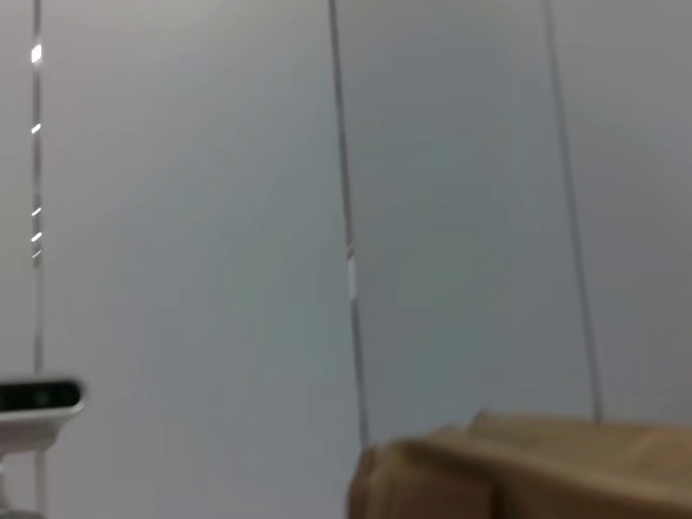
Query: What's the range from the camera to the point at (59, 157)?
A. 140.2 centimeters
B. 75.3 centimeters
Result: B
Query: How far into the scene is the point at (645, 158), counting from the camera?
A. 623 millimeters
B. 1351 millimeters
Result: A
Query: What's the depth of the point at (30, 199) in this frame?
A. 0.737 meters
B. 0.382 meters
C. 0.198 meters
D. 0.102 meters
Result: A
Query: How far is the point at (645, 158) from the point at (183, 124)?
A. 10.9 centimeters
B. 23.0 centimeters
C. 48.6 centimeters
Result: C
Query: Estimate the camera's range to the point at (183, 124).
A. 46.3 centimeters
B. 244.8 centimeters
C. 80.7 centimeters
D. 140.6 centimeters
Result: C
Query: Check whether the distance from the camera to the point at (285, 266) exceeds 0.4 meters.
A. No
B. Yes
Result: B
